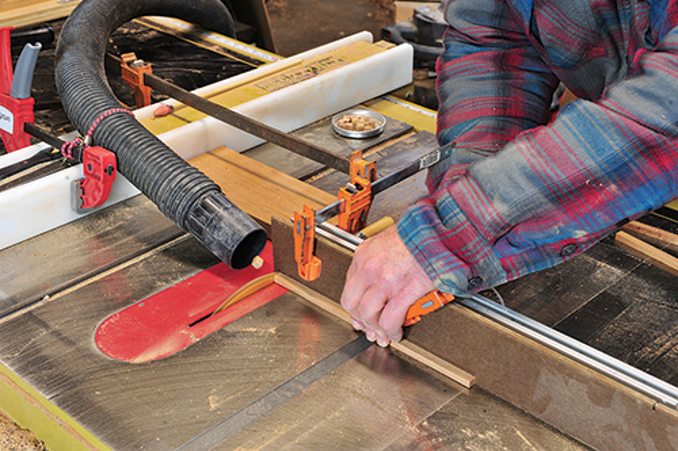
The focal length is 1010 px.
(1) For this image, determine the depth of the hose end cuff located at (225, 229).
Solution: 121.1 cm.
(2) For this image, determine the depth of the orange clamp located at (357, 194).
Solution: 120.6 cm.
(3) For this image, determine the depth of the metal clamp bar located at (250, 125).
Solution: 138.6 cm.
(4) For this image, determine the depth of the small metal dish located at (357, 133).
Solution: 156.9 cm.
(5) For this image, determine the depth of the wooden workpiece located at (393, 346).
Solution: 115.3 cm.
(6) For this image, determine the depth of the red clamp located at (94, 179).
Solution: 133.4 cm.
